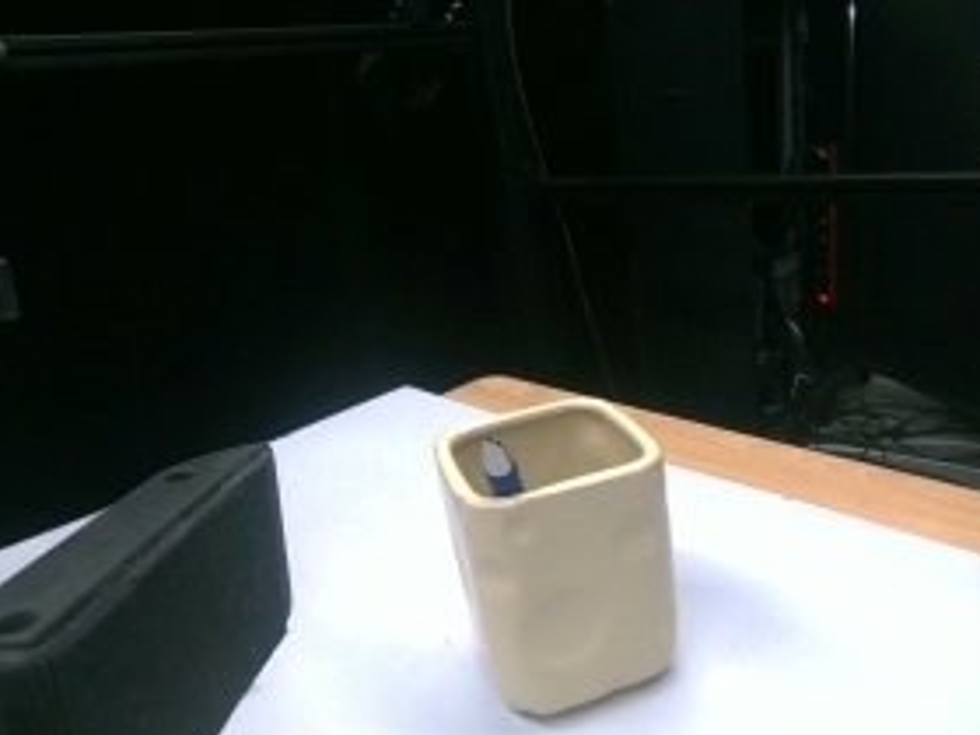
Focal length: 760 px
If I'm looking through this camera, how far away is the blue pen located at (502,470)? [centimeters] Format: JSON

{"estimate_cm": 26.5}

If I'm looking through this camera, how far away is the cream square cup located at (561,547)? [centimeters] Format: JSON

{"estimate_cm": 28.3}

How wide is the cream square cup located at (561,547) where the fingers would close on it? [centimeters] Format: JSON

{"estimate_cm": 8.0}

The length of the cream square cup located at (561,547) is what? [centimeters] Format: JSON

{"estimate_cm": 12.6}

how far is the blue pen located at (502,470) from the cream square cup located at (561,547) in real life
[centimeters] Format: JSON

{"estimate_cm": 4.0}

